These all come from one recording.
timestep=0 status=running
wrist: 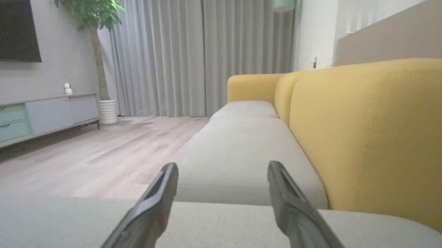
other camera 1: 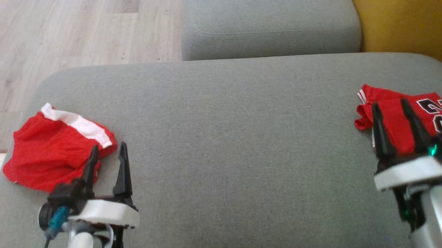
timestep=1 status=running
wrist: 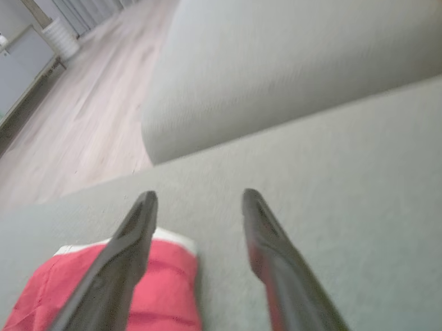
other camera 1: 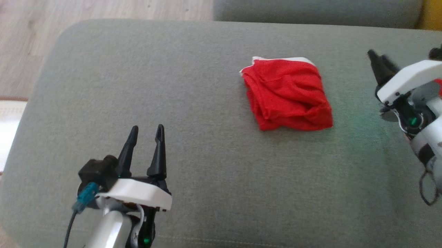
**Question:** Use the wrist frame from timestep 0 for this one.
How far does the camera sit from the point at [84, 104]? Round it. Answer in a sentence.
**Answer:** The depth of the point at [84, 104] is 2.8 m.

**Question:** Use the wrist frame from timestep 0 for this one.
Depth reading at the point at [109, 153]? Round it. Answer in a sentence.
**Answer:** The depth of the point at [109, 153] is 2.0 m.

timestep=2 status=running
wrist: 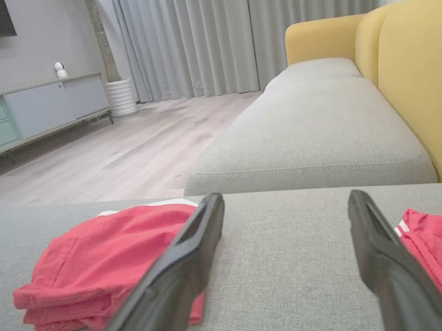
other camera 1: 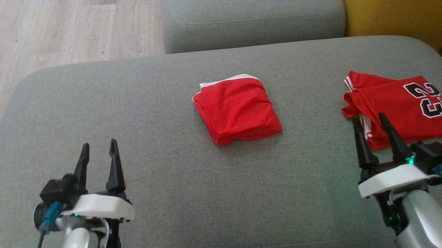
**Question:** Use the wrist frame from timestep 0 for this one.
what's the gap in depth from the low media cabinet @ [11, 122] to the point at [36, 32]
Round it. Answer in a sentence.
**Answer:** Subtracting the depth of the low media cabinet @ [11, 122] from that of the point at [36, 32] gives 0.7 m.

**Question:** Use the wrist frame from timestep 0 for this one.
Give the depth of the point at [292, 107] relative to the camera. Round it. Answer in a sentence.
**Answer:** The z-distance from the camera to the point at [292, 107] is 1.5 m.

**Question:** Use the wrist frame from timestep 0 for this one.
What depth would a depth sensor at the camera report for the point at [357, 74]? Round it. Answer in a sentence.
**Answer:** The point at [357, 74] appears at a camera distance of 0.6 m.

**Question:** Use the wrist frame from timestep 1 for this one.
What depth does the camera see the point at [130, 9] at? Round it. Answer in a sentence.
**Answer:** In camera coordinates, the point at [130, 9] has a depth of 3.1 m.

